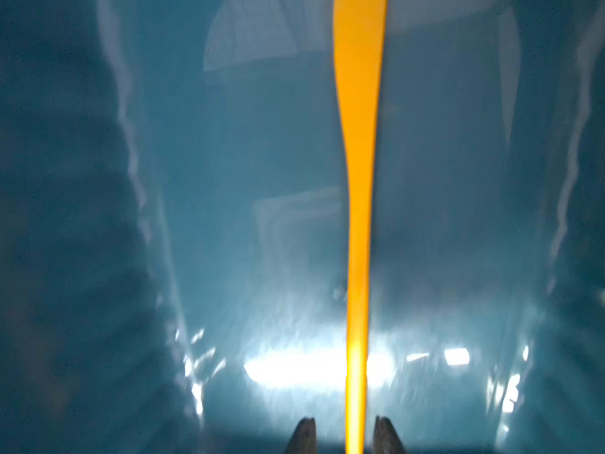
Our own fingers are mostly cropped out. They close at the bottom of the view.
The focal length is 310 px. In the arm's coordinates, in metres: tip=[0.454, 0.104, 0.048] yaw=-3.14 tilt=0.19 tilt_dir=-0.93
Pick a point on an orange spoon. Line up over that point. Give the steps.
Orange spoon: at (360, 84)
Going straight down, the gripper lands at: (346, 379)
Error right in the picture ≈ 0.003 m
Error up in the picture ≈ 0.094 m
Picture right, in the arm's axes = (cos(yaw), sin(yaw)) = (cos(-3.14), sin(-3.14)) = (-1.000, -0.002)
Picture up, in the arm's axes = (-sin(yaw), cos(yaw)) = (0.002, -1.000)
Move = error right * picture right + error up * picture up = 0.003 * (-1.000, -0.002) + 0.094 * (0.002, -1.000) = (-0.003, -0.094) m
Goal = tip + move = (0.454, 0.104) + (-0.003, -0.094) = (0.451, 0.010) m
Length of the move = sqrt((-0.003)^2 + (-0.094)^2) = 0.094 m
Lined up before moving (within 0.02 m)? 0.094 >= 0.02, so no
